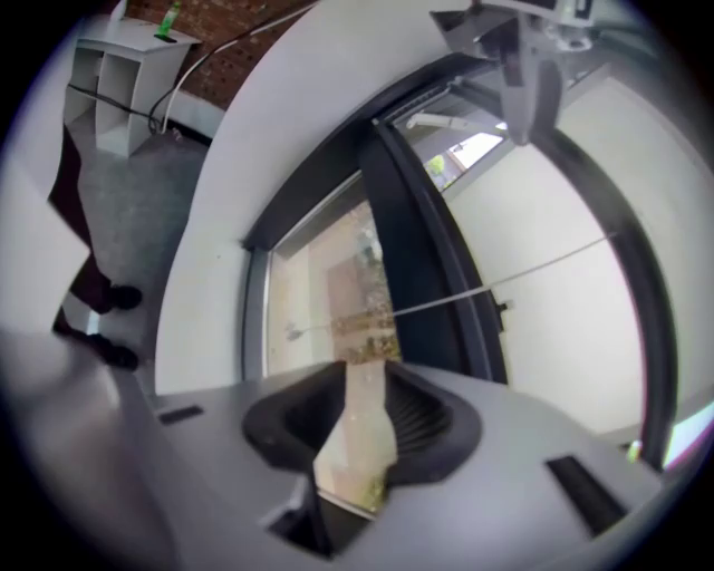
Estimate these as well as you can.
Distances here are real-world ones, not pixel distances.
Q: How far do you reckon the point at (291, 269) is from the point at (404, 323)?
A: 73.8 cm.
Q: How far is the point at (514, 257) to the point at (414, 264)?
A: 36.0 cm.
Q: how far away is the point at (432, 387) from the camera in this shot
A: 7.0 cm.
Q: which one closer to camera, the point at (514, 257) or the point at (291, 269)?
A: The point at (514, 257).
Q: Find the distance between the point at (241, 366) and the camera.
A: 49.4 cm.
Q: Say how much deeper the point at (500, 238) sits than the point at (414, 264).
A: 18.0 cm.
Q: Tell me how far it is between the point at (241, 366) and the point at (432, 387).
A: 67.9 cm.
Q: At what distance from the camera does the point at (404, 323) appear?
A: 18.3 cm.
